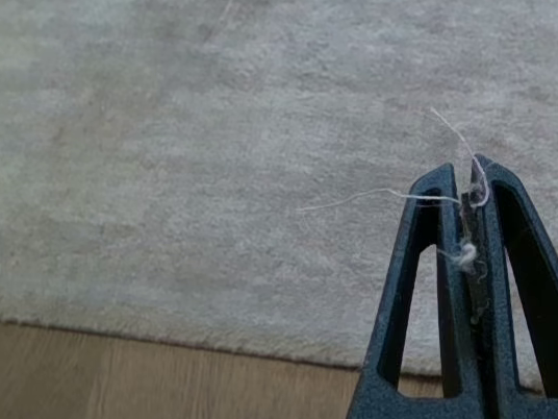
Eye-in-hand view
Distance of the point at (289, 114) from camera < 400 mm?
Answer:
No
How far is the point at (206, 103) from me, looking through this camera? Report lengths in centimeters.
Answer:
84.7 cm
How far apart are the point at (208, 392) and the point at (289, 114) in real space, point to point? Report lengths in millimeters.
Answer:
333 mm
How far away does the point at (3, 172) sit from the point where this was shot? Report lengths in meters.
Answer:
0.858 m
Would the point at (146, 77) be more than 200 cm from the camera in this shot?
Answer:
No
